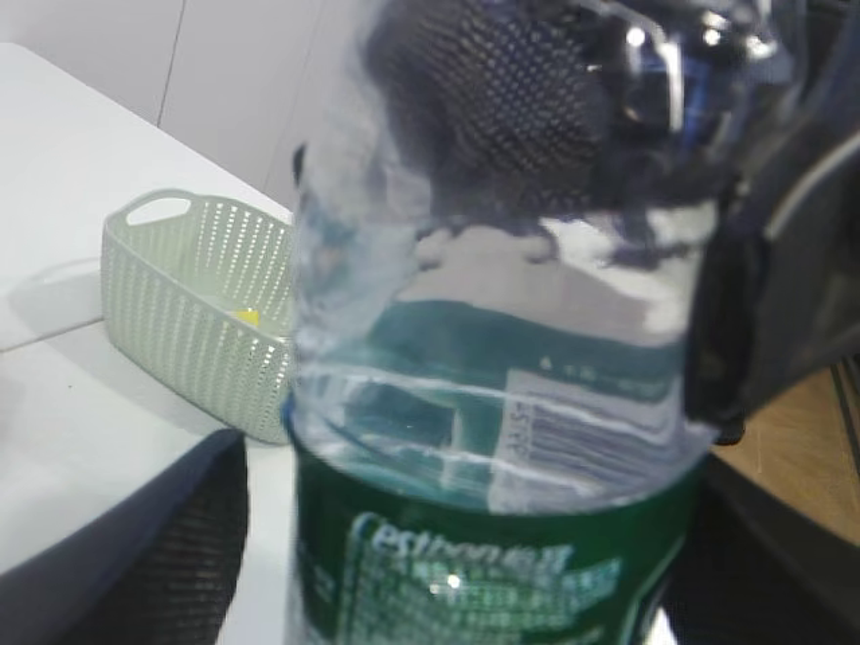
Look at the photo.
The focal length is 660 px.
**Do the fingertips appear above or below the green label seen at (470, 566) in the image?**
above

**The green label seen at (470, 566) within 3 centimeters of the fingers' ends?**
no

